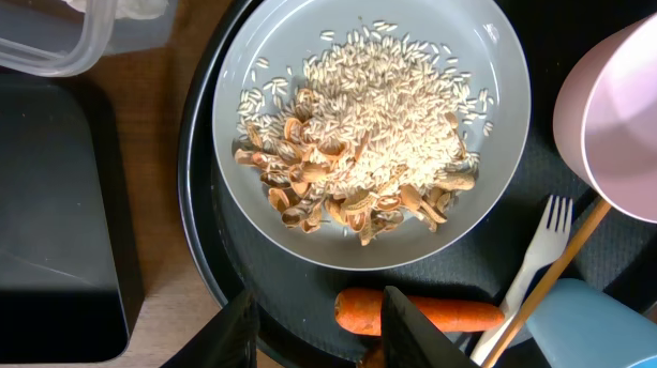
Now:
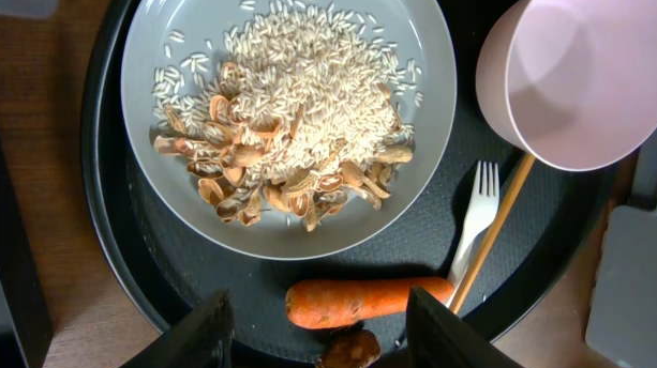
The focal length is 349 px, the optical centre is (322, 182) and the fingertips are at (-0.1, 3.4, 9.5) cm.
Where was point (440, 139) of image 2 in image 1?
[506, 172]
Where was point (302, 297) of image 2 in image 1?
[350, 304]
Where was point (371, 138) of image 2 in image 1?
[433, 165]
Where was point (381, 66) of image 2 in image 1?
[451, 96]
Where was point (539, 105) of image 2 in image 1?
[628, 143]
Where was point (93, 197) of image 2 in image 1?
[183, 194]
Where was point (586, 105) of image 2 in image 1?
out of view
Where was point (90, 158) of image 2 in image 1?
[184, 162]
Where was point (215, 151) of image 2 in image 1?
[286, 165]
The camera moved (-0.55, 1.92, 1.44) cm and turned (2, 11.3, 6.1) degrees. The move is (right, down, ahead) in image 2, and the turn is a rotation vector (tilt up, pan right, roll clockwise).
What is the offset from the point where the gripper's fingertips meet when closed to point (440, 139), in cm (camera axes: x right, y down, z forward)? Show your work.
In image 1: (506, 172)
Lens distortion: small
With the camera's turn undone = (506, 172) rotated by (-2, -11.3, -6.1) degrees = (424, 170)
Shift in y = 170 - 139 = 31 px
Pixels from centre = 170 - 182 = -12 px
Depth = (focal length * move down - pixels from centre * move ahead) / shift = (349 * 1.92 - (-12) * 1.44) / 31 = (670.08 - (-17.28)) / 31 = 687.36 / 31 = 22.2 cm
Right of the camera = (x - centre x) * depth / focal length = (440 - 322) * 22.2 / 349 = 7.5 cm
Down from the camera = (y - centre y) * depth / focal length = (139 - 182) * 22.2 / 349 = -2.7 cm
From the fingertips = (right, down, depth) - fingertips = (7.5, -2.7, 22.2) - (-0.1, 3.4, 9.5) = (7.6, -6.1, 12.7) cm
Between the fingers? no
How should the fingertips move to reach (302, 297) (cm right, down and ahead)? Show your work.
In image 1: (350, 304)
Lens distortion: small
With the camera's turn undone = (350, 304) rotated by (-2, -11.3, -6.1) degrees = (295, 318)
Shift in y = 318 - 297 = 21 px
Pixels from centre = 318 - 182 = 136 px
Depth = (focal length * move down - pixels from centre * move ahead) / shift = (349 * 1.92 - 136 * 1.44) / 21 = (670.08 - 195.84) / 21 = 474.24 / 21 = 22.6 cm
Right of the camera = (x - centre x) * depth / focal length = (302 - 322) * 22.6 / 349 = -1.3 cm
Down from the camera = (y - centre y) * depth / focal length = (297 - 182) * 22.6 / 349 = 7.4 cm
From the fingertips = (right, down, depth) - fingertips = (-1.3, 7.4, 22.6) - (-0.1, 3.4, 9.5) = (-1.2, 4.0, 13.1) cm
Between the fingers? no
